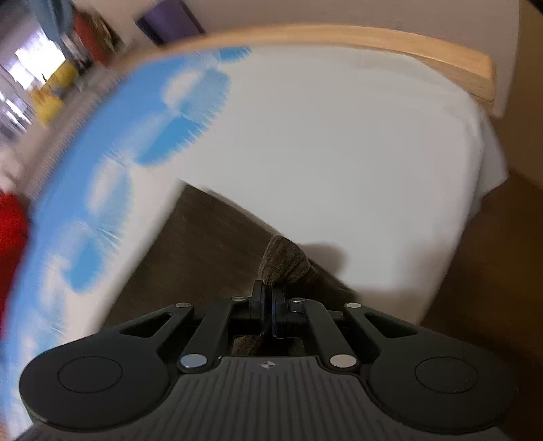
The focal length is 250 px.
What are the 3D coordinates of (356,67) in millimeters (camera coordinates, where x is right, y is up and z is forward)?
(123, 232, 294)

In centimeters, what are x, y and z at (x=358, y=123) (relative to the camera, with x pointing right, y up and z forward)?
(10.3, 12.3, 26.7)

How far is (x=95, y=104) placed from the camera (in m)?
0.953

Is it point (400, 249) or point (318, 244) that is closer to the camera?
point (400, 249)

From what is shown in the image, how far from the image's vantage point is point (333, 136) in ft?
0.901

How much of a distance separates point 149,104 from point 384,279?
661 mm

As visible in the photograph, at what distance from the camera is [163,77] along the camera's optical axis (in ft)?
1.961

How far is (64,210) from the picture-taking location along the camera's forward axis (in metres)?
0.563

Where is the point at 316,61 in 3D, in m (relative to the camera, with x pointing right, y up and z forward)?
(0.073, 0.265, 0.332)

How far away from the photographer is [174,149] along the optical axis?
15.83 inches

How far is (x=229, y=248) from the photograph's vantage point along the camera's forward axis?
0.854 feet

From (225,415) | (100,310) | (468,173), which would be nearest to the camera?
(225,415)

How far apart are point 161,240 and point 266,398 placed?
0.300 meters

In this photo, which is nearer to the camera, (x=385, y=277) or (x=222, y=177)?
(x=385, y=277)

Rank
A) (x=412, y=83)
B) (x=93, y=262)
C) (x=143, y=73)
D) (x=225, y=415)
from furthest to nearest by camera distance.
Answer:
1. (x=143, y=73)
2. (x=93, y=262)
3. (x=412, y=83)
4. (x=225, y=415)

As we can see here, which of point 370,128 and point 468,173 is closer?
point 468,173

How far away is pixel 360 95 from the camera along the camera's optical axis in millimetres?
280

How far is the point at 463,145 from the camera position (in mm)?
206

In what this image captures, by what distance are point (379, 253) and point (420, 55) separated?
27.2 cm

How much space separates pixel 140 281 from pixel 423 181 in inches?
13.59

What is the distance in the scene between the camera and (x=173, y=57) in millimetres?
611

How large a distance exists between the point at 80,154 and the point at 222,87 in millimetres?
655

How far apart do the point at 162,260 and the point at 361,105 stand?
0.312 meters
